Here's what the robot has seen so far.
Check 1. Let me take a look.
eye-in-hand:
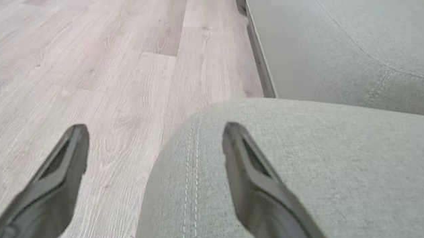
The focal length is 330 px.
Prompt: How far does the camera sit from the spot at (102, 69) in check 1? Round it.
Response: About 102 cm from the camera.

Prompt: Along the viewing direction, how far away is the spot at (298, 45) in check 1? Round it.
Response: Somewhere near 77 cm.

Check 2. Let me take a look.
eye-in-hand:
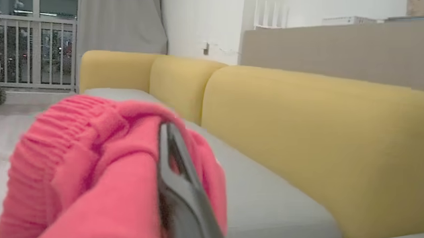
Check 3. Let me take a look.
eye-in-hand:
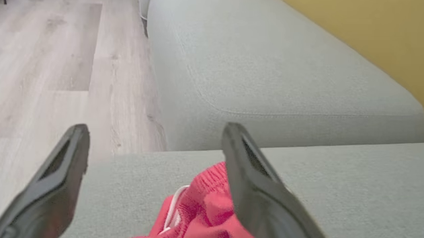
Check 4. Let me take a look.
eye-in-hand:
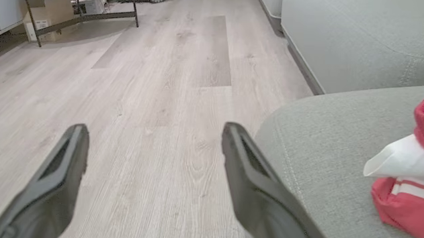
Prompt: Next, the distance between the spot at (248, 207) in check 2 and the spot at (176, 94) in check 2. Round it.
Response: Close to 135 cm.

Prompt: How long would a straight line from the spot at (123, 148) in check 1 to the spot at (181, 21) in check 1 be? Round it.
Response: It's about 87 cm.

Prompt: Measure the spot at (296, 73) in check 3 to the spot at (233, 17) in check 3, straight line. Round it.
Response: ~38 cm

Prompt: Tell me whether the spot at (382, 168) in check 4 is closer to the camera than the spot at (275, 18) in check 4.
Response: Yes

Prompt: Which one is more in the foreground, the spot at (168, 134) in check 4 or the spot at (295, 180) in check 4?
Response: The spot at (295, 180) in check 4, it seems.

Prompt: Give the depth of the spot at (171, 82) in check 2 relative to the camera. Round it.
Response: Estimated at 232 cm.

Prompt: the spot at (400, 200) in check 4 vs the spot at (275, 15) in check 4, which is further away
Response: I think the spot at (275, 15) in check 4.

